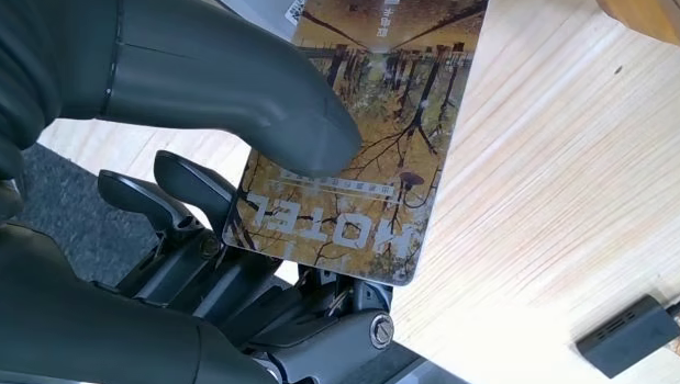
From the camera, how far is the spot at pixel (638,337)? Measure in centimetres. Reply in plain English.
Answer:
Measured from the camera, the spot at pixel (638,337) is 34.4 centimetres away.
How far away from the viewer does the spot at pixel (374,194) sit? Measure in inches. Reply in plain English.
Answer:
From where the picture was taken, the spot at pixel (374,194) is about 5.0 inches away.
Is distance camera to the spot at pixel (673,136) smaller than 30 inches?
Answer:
Yes
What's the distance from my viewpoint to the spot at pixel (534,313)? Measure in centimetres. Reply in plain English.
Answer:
In this image, the depth of the spot at pixel (534,313) is roughly 33.7 centimetres.
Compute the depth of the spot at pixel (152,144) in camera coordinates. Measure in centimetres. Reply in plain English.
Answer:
Relative to the camera, the spot at pixel (152,144) sits at a depth of 24.8 centimetres.
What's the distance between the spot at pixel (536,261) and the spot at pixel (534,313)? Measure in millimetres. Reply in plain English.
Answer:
The Euclidean distance from the spot at pixel (536,261) to the spot at pixel (534,313) measures 49 millimetres.
